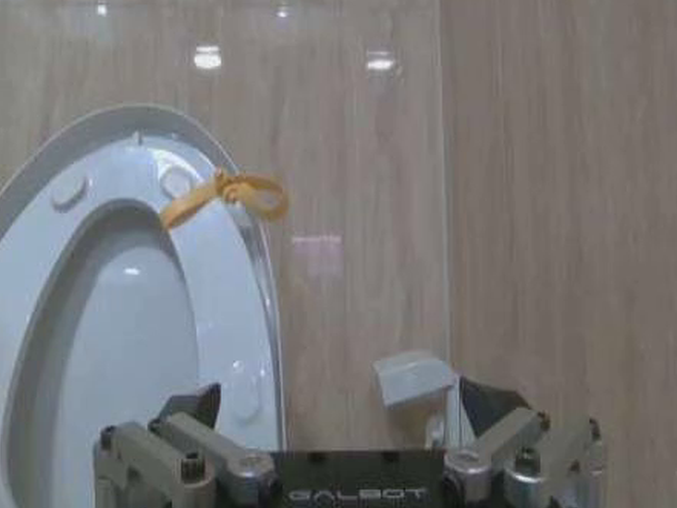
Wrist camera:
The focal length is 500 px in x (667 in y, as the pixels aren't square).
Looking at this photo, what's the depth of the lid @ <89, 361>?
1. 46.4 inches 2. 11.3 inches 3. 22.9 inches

3.

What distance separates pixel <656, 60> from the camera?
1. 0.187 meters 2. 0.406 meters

2.

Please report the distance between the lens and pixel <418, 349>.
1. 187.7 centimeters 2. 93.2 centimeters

2.

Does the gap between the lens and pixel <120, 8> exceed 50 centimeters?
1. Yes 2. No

1.

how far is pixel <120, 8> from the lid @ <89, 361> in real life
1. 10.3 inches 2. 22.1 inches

2.

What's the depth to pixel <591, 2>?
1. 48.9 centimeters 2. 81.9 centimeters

1.

